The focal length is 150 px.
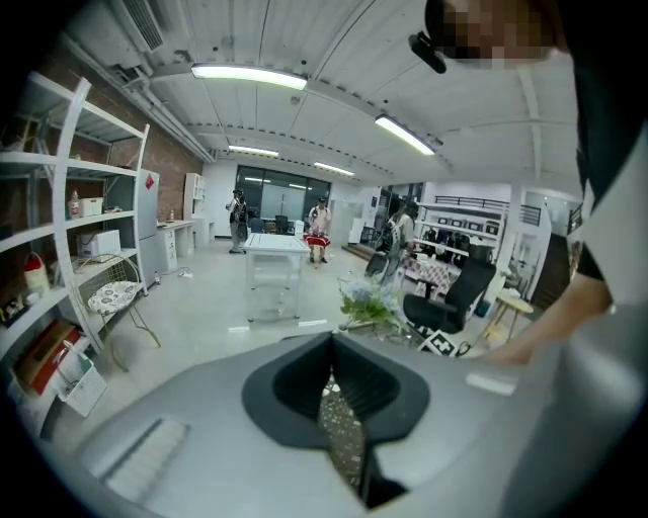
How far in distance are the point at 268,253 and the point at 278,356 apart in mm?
1310

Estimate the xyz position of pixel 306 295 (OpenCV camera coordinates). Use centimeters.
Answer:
(-31.1, 54.8, 215.2)

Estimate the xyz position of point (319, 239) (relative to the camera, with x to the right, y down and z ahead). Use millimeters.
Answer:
(-169, -382, 3060)

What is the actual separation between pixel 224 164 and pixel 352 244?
17.320ft

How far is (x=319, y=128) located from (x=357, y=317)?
11.248 feet

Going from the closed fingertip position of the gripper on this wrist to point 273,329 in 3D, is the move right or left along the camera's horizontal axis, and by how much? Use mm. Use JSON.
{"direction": "left", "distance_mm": 553}

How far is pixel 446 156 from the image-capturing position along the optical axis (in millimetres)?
2319

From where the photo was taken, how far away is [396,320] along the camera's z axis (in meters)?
0.430

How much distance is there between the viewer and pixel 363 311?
1.320ft

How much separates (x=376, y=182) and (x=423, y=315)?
486.4cm

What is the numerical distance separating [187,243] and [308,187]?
12.690ft

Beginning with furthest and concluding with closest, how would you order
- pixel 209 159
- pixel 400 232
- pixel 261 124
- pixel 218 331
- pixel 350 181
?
pixel 350 181 > pixel 209 159 > pixel 261 124 > pixel 400 232 > pixel 218 331

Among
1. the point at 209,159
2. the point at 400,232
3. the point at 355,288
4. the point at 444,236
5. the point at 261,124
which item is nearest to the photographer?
the point at 355,288

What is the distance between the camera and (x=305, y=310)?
1.820 metres

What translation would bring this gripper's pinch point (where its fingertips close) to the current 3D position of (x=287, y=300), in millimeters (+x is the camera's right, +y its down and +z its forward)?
(-545, 514, 1821)

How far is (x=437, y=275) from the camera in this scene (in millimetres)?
1901

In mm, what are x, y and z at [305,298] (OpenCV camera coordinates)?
(-314, 571, 2069)

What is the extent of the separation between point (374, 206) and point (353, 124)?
377.7 cm

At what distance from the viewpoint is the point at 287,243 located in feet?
5.134

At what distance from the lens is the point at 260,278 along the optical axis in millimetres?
2292

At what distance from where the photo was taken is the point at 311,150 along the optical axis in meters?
3.215

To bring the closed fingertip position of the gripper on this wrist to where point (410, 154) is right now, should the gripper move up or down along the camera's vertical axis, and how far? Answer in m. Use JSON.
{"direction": "up", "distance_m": 2.315}

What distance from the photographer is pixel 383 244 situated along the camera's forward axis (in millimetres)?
1881

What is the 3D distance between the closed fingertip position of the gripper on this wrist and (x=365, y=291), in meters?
0.291

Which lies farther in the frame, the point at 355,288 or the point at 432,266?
the point at 432,266

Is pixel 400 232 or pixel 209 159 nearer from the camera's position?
pixel 400 232
